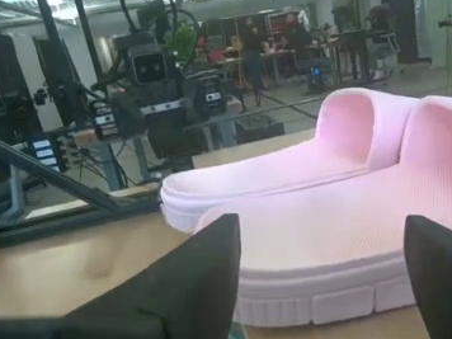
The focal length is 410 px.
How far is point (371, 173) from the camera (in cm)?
23.3
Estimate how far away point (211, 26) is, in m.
4.237
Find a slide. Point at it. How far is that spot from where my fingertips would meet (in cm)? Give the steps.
Where the fingertips would meet: at (326, 239), depth ≈ 10.9 cm
Slide: at (353, 147), depth ≈ 26.9 cm
Forward = object depth − fingertip depth = 26.9 − 10.9 = 16.0 cm
Right of the fingertips ≈ 3.3 cm
Down from the fingertips ≈ -3.3 cm
Straight-line distance = √(forward² + right² + down²) = √(16.0² + 3.3² + (-3.3)²) = 16.7 cm
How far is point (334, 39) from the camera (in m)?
4.303
